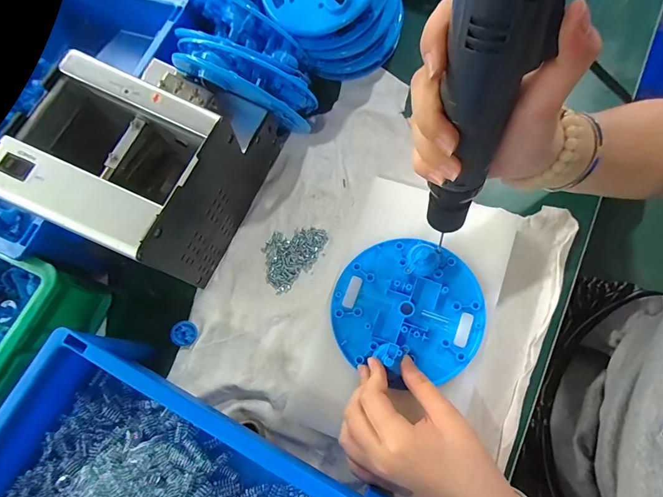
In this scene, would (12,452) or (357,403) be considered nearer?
(357,403)

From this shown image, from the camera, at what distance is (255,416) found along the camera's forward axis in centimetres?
33.0

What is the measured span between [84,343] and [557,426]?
0.434 m

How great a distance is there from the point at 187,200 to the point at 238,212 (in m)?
0.051

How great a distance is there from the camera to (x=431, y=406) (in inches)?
10.08

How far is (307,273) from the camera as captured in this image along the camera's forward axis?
1.232 feet

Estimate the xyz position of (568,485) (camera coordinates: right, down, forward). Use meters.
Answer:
(0.236, 0.235, 0.317)

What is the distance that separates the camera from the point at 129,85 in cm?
28.7

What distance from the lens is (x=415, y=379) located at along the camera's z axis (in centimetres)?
27.3

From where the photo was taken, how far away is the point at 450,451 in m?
0.234

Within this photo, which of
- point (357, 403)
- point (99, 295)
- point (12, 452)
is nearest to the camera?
point (357, 403)

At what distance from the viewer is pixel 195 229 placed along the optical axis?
38.1 centimetres

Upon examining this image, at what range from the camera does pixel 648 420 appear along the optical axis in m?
0.198

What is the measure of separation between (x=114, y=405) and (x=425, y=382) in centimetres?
26.9

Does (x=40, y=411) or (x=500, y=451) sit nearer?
(x=500, y=451)

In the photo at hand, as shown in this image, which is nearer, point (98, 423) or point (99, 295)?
point (98, 423)

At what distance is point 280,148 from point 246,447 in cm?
31.5

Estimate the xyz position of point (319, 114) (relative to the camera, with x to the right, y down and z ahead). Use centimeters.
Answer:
(-1.2, -16.0, 44.1)

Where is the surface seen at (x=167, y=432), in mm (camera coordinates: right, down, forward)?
(-136, 156, 301)

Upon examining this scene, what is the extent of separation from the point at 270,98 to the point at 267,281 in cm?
17.6

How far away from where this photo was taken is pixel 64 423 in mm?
320

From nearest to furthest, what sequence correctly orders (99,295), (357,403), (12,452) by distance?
(357,403), (12,452), (99,295)

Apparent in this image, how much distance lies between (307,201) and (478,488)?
1.010ft
